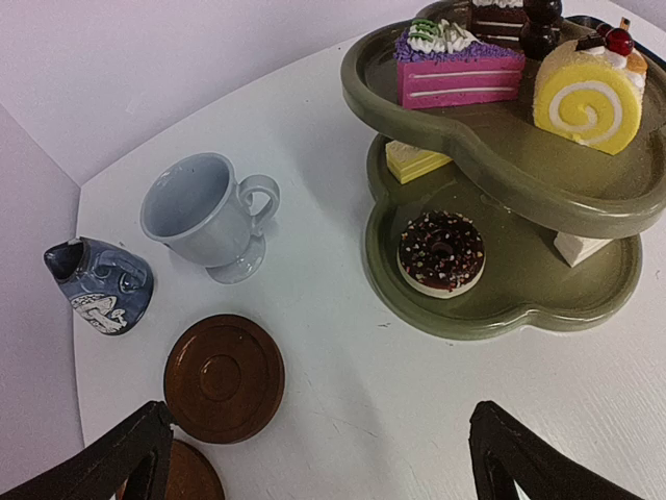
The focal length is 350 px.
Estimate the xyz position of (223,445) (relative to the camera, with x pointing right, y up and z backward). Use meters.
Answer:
(-0.079, -0.158, -0.242)

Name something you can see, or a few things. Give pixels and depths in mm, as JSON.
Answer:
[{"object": "coaster", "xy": [224, 377], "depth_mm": 267}]

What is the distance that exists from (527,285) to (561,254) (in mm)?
46

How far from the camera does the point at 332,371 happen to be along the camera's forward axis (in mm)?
256

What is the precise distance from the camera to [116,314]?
0.995 feet

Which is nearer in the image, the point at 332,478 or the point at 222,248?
the point at 332,478

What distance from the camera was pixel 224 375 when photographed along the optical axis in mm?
268

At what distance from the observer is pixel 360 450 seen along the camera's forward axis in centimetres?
22.0

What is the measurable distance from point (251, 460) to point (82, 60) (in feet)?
1.748

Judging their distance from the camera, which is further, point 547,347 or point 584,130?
point 547,347

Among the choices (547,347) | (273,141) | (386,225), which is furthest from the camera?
(273,141)

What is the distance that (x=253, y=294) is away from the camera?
309 mm

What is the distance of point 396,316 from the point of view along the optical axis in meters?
0.266

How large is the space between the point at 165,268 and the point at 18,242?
202mm

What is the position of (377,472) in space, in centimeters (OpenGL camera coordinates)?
(3.7, -15.7, -20.9)

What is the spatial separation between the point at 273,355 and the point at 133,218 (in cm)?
27.5

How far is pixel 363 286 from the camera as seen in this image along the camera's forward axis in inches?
11.28

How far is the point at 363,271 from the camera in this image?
0.295 meters
